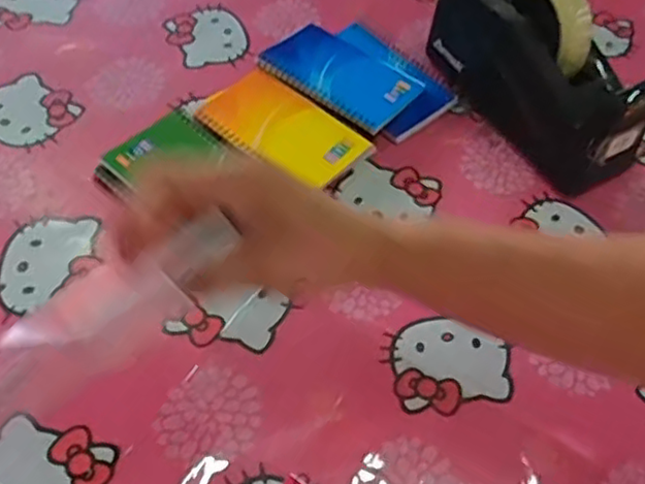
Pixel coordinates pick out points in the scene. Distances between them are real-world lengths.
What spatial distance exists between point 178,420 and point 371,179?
0.797 feet

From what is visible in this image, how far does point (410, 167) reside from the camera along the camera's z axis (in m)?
0.56

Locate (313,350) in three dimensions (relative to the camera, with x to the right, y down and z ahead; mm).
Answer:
(-6, 74, 463)

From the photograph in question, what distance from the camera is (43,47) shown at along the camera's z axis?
24.35 inches

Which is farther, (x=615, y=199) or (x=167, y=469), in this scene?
(x=615, y=199)

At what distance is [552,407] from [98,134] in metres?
0.41

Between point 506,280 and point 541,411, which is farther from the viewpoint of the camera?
point 541,411

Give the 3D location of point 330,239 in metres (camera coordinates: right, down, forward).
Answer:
(0.004, -0.001, 0.307)

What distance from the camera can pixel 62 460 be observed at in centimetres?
41.1

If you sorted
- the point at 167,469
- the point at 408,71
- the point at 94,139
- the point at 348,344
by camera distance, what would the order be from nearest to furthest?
the point at 167,469 < the point at 348,344 < the point at 94,139 < the point at 408,71

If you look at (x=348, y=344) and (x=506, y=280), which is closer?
(x=506, y=280)

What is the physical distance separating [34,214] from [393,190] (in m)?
0.28

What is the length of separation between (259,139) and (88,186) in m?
0.14

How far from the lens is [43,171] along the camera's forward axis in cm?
53.6

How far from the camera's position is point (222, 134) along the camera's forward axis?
557 mm

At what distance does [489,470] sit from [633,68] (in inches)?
17.63

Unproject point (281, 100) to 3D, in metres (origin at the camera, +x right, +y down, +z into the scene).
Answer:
(-0.035, -0.121, 0.587)

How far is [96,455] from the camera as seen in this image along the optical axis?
16.32 inches

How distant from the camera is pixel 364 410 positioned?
445 mm

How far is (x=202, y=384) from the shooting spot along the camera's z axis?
1.464ft

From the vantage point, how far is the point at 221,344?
1.527ft

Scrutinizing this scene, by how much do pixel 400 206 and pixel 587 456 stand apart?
0.23m

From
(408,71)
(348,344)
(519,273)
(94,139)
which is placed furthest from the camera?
(408,71)
